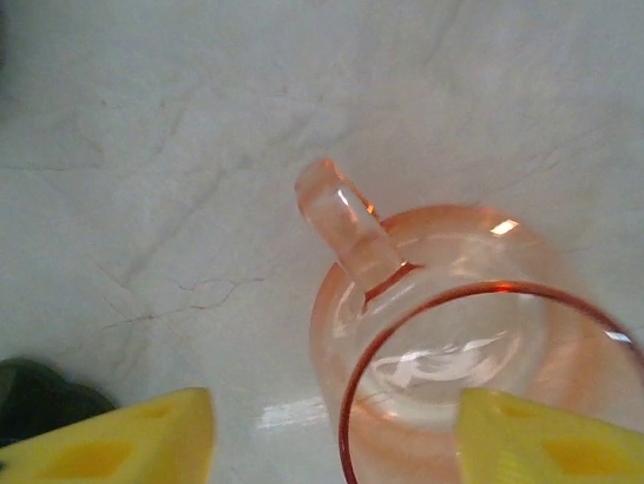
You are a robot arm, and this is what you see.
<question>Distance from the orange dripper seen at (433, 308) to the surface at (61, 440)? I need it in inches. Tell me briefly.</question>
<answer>5.9 inches</answer>
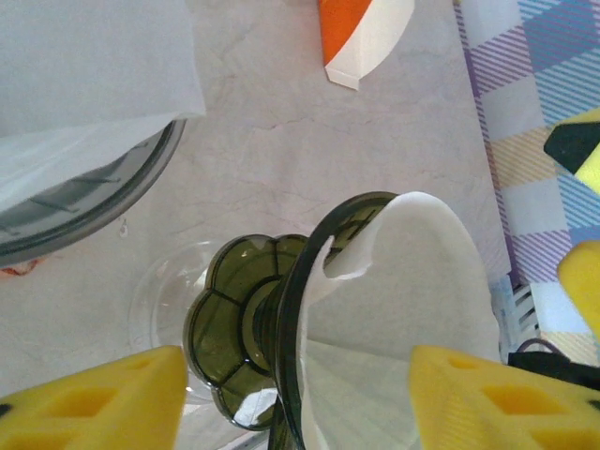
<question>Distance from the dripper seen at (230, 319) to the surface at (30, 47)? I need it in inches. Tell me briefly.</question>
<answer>4.7 inches</answer>
